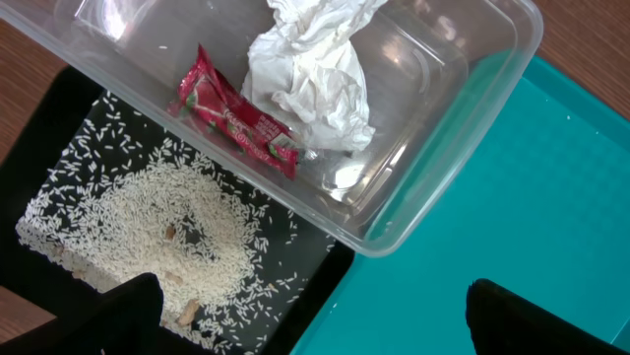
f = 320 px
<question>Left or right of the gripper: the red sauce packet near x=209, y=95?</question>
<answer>left</answer>
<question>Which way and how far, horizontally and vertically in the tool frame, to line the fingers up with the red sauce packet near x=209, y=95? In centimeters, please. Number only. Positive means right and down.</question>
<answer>[-8.4, -2.0]</answer>
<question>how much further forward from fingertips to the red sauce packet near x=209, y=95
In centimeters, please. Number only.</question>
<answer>18.3</answer>
